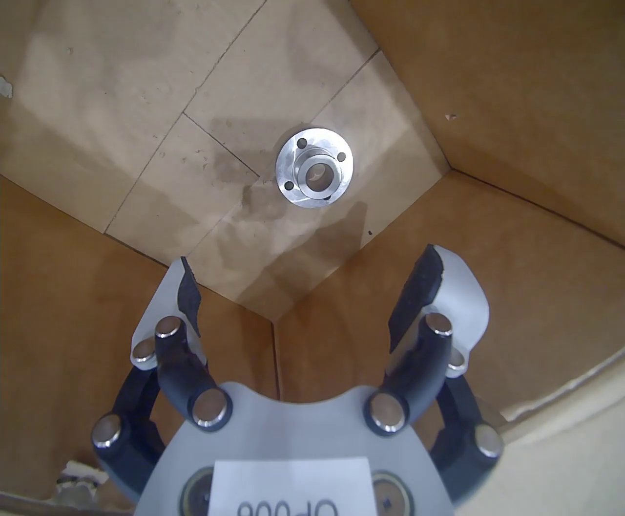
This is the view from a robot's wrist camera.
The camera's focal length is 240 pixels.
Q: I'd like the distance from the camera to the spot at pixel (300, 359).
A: About 20.4 centimetres.
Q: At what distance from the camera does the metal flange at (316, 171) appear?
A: About 17.3 centimetres.
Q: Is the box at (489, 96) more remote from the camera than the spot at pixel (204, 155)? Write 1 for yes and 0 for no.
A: 0
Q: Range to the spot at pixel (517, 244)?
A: About 12.4 centimetres.
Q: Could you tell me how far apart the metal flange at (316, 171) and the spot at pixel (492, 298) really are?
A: About 13.6 centimetres.
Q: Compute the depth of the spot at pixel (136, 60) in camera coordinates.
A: About 12.2 centimetres.
